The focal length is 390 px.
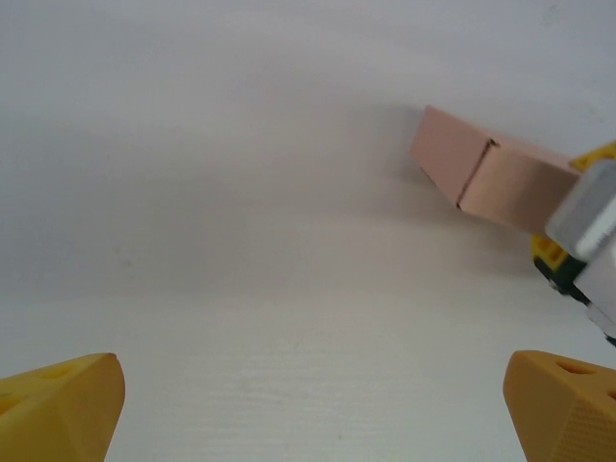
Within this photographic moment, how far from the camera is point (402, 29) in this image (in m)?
0.354

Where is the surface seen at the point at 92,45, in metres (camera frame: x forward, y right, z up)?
(0.260, -0.148, 0.127)

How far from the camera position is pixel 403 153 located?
31.7cm

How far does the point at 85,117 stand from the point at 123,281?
11.1 centimetres

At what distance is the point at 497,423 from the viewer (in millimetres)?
275

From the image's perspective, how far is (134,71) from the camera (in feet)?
0.867

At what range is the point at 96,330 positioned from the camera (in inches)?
8.48

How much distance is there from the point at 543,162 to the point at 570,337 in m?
0.195

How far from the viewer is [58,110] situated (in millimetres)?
242

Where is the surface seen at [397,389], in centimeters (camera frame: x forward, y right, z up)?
(25.9, 6.0, -10.7)

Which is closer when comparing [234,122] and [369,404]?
[369,404]

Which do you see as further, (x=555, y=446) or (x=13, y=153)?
(x=13, y=153)

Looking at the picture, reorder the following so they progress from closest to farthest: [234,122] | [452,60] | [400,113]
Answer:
[234,122], [400,113], [452,60]

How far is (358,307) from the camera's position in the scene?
26.8cm

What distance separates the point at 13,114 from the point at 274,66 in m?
0.179

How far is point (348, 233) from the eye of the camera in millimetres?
281

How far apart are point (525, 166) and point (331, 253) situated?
0.430 ft

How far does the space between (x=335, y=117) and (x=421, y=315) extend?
0.543 feet

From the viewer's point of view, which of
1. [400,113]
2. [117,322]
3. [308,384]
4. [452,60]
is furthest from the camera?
[452,60]

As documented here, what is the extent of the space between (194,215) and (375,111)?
0.567ft

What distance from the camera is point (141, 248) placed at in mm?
235

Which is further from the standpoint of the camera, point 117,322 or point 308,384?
point 308,384

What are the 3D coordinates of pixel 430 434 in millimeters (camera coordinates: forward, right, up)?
(257, 83, -137)
